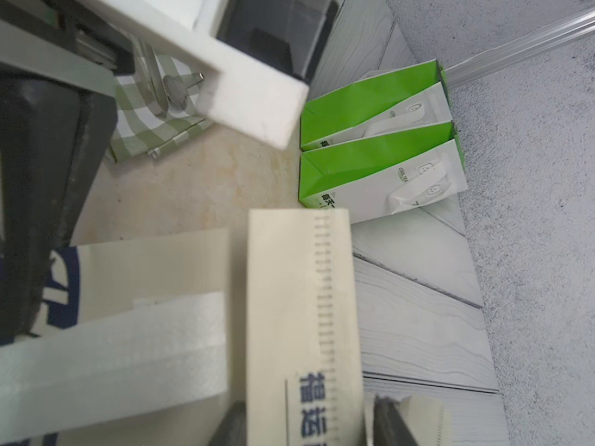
Robot, how far forward along the approach axis is the perforated seal strip seen at column 325, row 288 from your fingertips?
1 cm
How far above or below the gripper's pointing line does the perforated seal strip seen at column 325, row 288 sit in the in-hand camera?
A. 3 cm up B. 3 cm down
A.
